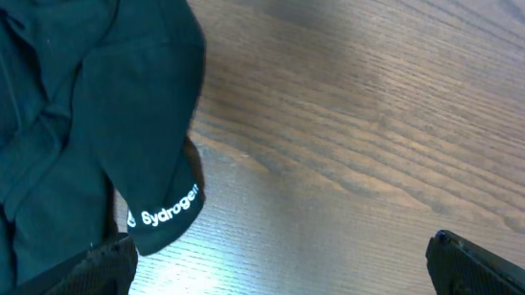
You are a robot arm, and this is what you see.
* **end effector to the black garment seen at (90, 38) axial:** 18.4 cm
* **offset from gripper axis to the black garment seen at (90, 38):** left 15.3 cm / up 3.5 cm
